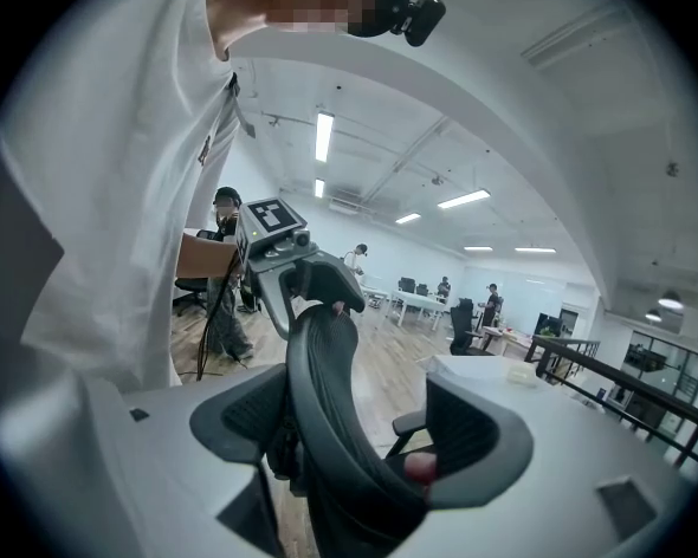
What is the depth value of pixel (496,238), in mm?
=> 4907 mm
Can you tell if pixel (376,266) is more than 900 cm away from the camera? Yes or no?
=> no
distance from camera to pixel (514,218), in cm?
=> 350.7 cm
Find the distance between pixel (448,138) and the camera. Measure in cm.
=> 212.5 cm
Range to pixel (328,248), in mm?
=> 5252 mm
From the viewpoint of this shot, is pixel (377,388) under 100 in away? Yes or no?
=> yes
